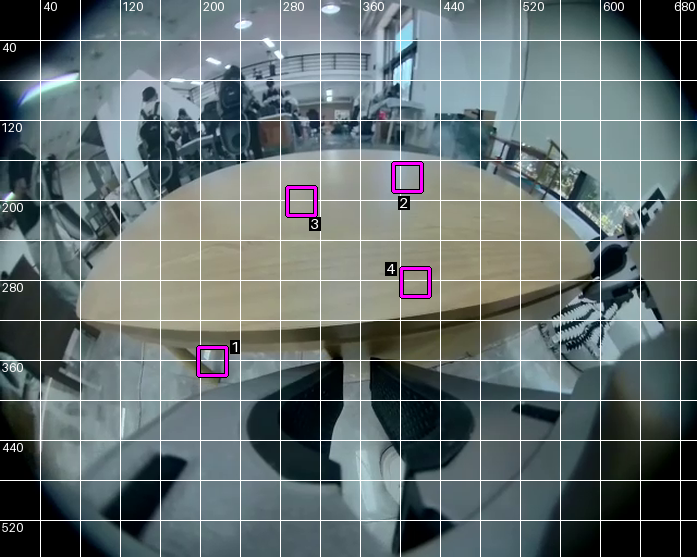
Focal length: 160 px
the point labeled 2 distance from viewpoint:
19.7 centimeters.
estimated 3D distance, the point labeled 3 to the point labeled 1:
62.1 centimeters.
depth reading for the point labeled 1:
41.9 centimeters.
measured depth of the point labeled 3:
13.5 centimeters.
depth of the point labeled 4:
7.4 centimeters.
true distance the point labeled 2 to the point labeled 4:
19.2 centimeters.
